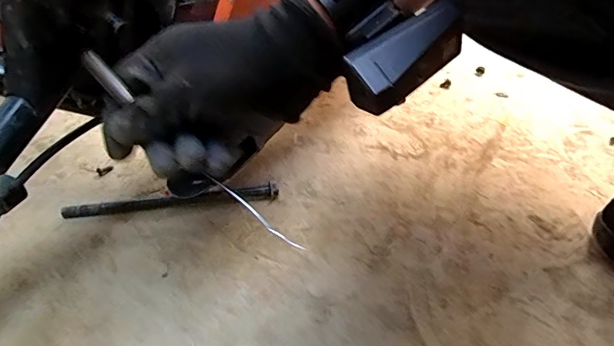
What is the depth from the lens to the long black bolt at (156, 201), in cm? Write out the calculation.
Edges: (60, 212), (278, 190)
True span parallel to the image plane ≈ 20.6 cm
Span in pixels = √((278 - 60)² + (212 - 190)²) = 219 px
Focal length ≈ 430 px
Depth = focal length × true span / span in pixels = 430 × 20.6 / 219 = 40.4 cm
